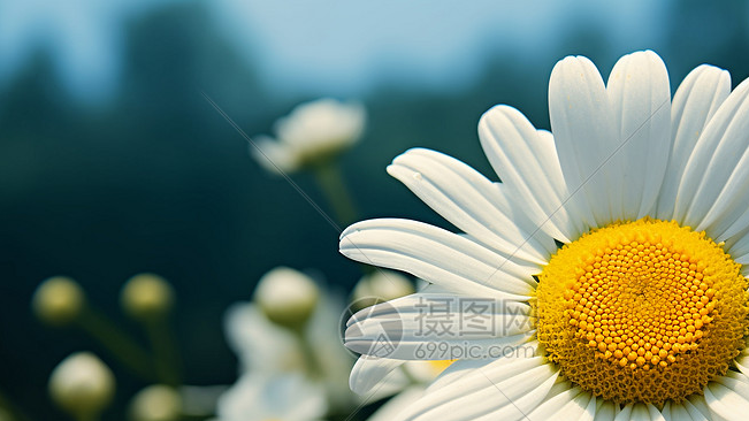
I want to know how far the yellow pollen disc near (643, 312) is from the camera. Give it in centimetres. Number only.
10.5
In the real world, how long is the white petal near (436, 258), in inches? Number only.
0.7
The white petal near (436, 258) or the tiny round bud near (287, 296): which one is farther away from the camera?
tiny round bud
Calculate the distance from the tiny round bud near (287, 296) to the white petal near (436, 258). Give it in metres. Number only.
0.052
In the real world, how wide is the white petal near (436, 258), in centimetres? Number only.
0.5
